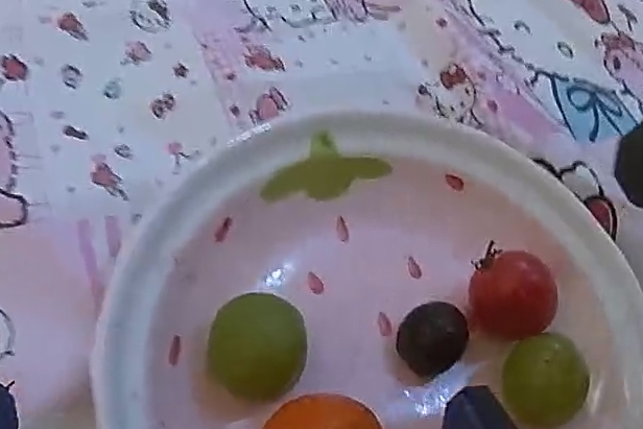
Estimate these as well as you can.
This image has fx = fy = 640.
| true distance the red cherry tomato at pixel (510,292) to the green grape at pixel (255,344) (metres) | 0.09 |
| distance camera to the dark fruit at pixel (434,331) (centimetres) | 20 |
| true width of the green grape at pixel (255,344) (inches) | 1 |
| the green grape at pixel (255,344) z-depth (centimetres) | 18 |
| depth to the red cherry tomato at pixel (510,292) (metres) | 0.20 |
